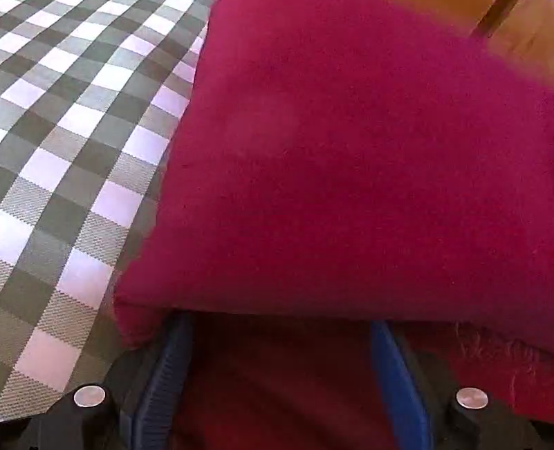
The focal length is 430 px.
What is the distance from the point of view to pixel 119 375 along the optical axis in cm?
8.3

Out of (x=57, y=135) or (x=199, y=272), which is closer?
(x=199, y=272)

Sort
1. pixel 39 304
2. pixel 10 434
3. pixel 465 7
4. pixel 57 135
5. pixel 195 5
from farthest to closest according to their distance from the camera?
pixel 465 7 > pixel 195 5 > pixel 57 135 > pixel 39 304 > pixel 10 434

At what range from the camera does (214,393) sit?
0.106 meters

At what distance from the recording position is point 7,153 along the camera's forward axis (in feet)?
0.379

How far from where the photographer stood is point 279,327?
0.394 feet

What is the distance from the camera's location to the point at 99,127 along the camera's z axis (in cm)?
13.7

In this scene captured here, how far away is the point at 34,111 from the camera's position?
0.129m

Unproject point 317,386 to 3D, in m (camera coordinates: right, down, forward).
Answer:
(0.011, 0.045, 0.113)

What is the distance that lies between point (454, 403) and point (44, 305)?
0.327ft

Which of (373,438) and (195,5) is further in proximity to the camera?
(195,5)

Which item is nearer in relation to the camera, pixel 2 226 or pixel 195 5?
pixel 2 226

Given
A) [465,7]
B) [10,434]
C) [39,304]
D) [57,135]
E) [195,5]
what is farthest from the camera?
[465,7]

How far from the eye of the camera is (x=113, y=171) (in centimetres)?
13.0

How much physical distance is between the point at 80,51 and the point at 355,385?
165mm

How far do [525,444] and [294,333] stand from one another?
0.234 ft

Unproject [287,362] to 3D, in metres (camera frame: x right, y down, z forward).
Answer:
(0.003, 0.039, 0.115)

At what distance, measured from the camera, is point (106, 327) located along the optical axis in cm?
10.3

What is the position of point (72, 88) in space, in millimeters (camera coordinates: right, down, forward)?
(-78, -51, 142)

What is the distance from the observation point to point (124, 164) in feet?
0.438

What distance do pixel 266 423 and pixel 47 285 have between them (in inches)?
2.72

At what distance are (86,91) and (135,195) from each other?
52mm

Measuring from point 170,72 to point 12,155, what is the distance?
7.9cm
